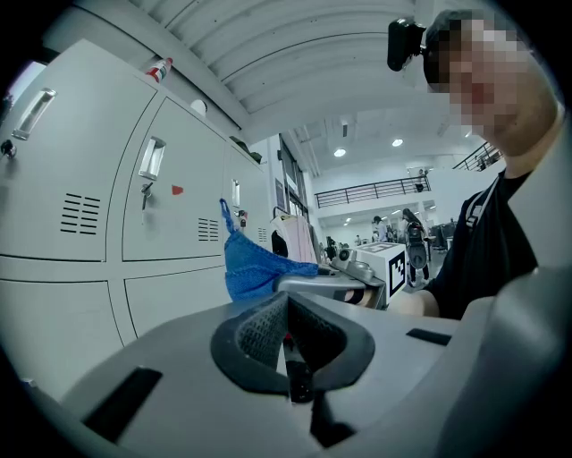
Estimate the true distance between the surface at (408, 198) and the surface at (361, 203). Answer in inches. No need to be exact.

~96 in

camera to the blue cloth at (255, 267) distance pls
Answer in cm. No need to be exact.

~12 cm

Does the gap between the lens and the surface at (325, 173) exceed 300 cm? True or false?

true

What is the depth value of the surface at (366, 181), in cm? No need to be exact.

~513 cm

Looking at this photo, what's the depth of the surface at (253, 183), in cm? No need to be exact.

~60 cm

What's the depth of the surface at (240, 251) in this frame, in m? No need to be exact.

~0.11 m

